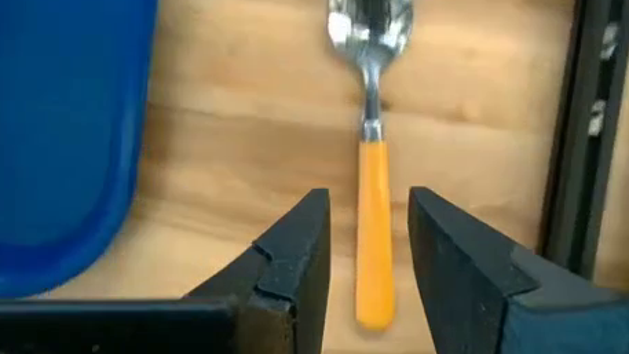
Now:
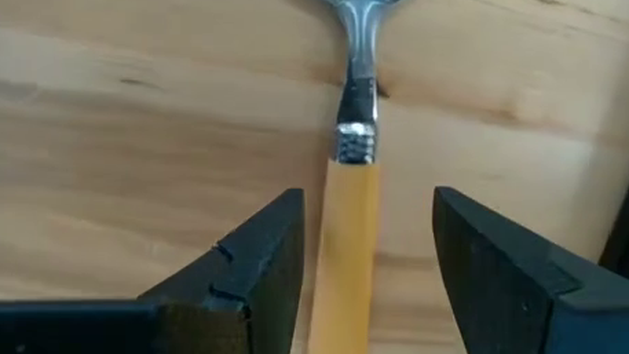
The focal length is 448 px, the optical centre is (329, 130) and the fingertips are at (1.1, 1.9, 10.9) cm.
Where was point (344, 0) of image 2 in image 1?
[361, 61]
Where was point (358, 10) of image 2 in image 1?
[367, 65]
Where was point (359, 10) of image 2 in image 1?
[368, 65]
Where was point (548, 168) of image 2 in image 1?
[488, 147]
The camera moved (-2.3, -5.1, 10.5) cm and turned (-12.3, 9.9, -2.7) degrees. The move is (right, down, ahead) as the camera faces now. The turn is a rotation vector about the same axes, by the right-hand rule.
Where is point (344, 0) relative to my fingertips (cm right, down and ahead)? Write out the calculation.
Match in image 1: (361, 61)
Lens distortion: small
Corrected for the turn = (361, 61) rotated by (12.3, -9.9, 2.7) degrees = (289, -43)
Shift in x = 289 - 344 = -55 px
Pixels from centre = 289 - 329 = -40 px
Depth = (focal length * move right - pixels from centre * move ahead) / shift = (448 * (-2.3) - (-40) * 10.5) / (-55) = (-1030.4 - (-420)) / (-55) = -610.4 / (-55) = 11.1 cm
Right of the camera = (x - centre x) * depth / focal length = (344 - 329) * 11.1 / 448 = 0.4 cm
Down from the camera = (y - centre y) * depth / focal length = (0 - 130) * 11.1 / 448 = -3.2 cm
Offset = (right, down, depth) - fingertips = (0.4, -3.2, 11.1) - (1.1, 1.9, 10.9) = (-0.7, -5.1, 0.2) cm
Between the fingers? no
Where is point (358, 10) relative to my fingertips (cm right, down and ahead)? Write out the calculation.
Match in image 1: (367, 65)
Lens distortion: small
Corrected for the turn = (367, 65) rotated by (12.3, -9.9, 2.7) degrees = (295, -38)
Shift in x = 295 - 358 = -63 px
Pixels from centre = 295 - 329 = -34 px
Depth = (focal length * move right - pixels from centre * move ahead) / shift = (448 * (-2.3) - (-34) * 10.5) / (-63) = (-1030.4 - (-357)) / (-63) = -673.4 / (-63) = 10.7 cm
Right of the camera = (x - centre x) * depth / focal length = (358 - 329) * 10.7 / 448 = 0.7 cm
Down from the camera = (y - centre y) * depth / focal length = (10 - 130) * 10.7 / 448 = -2.9 cm
Offset = (right, down, depth) - fingertips = (0.7, -2.9, 10.7) - (1.1, 1.9, 10.9) = (-0.4, -4.8, -0.2) cm
Between the fingers? no
